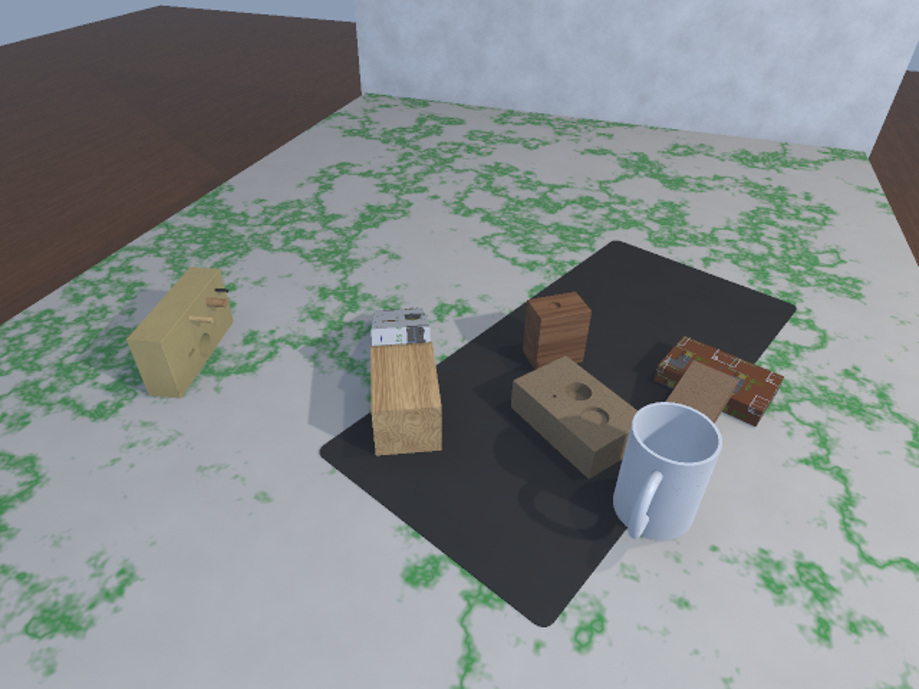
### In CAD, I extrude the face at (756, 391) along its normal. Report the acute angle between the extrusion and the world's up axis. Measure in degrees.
About 0°.

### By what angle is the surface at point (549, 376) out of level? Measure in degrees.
About 0°.

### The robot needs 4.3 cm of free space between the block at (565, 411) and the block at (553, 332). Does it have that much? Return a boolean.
False

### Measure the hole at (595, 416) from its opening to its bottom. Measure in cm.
About 0.6 cm.

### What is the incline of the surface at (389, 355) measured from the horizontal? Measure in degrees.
About 0°.

